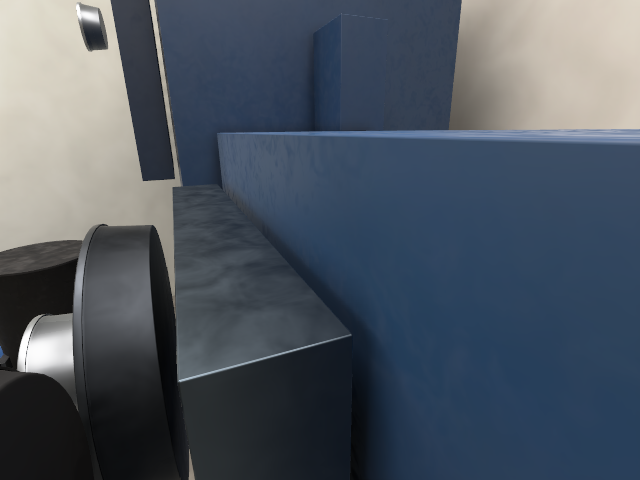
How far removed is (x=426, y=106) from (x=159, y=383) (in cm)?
130.1

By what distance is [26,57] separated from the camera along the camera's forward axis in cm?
187.5

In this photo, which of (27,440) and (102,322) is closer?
(27,440)

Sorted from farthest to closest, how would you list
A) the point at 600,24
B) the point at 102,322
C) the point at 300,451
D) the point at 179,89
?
the point at 600,24, the point at 179,89, the point at 102,322, the point at 300,451

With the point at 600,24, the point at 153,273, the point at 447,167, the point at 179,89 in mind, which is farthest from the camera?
the point at 600,24

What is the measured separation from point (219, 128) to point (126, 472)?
2.964ft

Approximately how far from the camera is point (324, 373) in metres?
0.263

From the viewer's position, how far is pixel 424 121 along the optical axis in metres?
1.324

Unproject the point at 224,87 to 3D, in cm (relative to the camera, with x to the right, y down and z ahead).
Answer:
(-29.0, -46.3, 101.1)

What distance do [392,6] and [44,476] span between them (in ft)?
4.584

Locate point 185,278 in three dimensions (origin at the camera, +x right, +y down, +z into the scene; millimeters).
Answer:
(-149, 43, 369)

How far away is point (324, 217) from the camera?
0.338m

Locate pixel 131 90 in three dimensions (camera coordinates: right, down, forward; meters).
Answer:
(-0.582, -0.462, 1.029)

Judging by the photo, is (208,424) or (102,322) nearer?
(208,424)

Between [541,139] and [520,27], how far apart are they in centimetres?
177.5

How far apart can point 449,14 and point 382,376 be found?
1417mm

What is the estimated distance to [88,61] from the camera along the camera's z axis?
6.513 feet

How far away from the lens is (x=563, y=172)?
124mm

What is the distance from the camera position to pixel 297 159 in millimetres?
389

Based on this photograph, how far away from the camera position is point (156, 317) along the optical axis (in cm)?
42.1

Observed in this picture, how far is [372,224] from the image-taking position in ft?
0.833

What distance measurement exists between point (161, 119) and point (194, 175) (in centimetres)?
22.6

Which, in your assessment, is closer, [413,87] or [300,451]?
[300,451]
